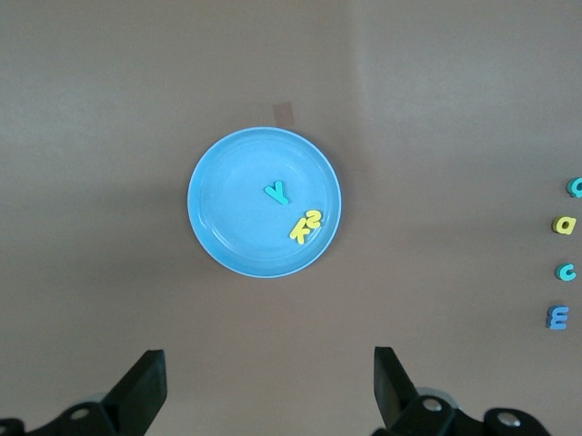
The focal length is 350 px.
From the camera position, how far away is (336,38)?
17.01 inches

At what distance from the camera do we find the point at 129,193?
471 millimetres

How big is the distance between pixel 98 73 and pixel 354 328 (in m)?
0.488

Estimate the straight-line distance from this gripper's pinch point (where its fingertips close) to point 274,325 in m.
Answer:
0.369

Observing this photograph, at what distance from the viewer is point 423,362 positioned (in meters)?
0.542

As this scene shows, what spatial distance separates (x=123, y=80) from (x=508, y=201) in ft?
1.754

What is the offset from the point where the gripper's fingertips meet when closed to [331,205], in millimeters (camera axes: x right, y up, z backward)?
(60, 84, -304)

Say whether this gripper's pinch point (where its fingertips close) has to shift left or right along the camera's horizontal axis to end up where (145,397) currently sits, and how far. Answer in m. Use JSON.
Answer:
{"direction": "left", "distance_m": 0.044}

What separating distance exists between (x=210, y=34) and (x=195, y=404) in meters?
0.535

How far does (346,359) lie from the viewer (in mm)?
537

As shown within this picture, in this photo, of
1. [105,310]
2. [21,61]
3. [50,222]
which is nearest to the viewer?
[21,61]

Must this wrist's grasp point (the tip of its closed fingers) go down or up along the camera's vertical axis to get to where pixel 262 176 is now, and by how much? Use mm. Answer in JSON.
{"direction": "up", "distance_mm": 122}

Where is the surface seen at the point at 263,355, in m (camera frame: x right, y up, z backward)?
(-0.046, -0.203, -0.533)

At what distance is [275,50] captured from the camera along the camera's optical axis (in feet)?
1.422

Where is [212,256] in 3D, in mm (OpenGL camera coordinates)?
(-109, -46, -473)

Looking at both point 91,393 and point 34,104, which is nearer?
point 34,104

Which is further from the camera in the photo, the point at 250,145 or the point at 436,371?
the point at 436,371

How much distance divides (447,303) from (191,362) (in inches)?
15.55

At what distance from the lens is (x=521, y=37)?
1.430 ft

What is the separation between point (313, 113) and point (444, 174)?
19.5cm

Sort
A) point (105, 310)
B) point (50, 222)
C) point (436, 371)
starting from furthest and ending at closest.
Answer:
1. point (436, 371)
2. point (105, 310)
3. point (50, 222)

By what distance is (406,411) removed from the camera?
0.104 m

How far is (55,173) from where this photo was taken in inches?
18.23

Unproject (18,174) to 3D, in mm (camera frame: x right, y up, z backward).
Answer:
(-364, 63, -462)

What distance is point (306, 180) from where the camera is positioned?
46.6 centimetres

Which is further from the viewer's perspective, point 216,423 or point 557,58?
point 216,423
